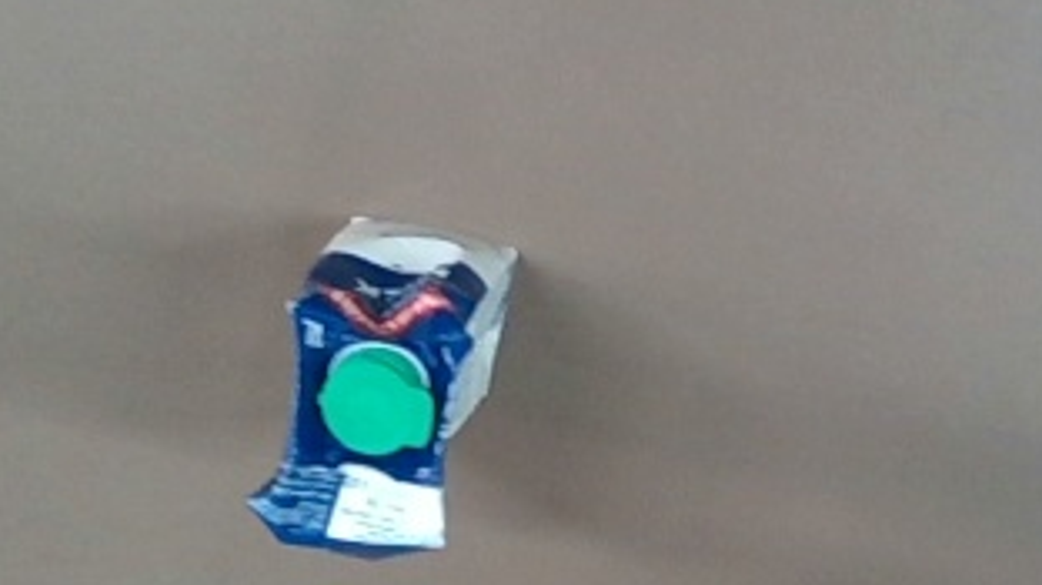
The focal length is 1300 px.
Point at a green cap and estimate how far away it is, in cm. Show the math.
Pixel: (375, 402)
Edges: (318, 401), (432, 401)
Apparent size = 432 − 318 = 114 px
Actual size ≈ 3.6 cm
Distance = focal length × actual size ÷ apparent size = 1300 × 3.6 ÷ 114 = 41.1 cm
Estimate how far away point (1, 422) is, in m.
0.59
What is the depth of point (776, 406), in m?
0.60
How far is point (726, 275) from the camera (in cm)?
58.6
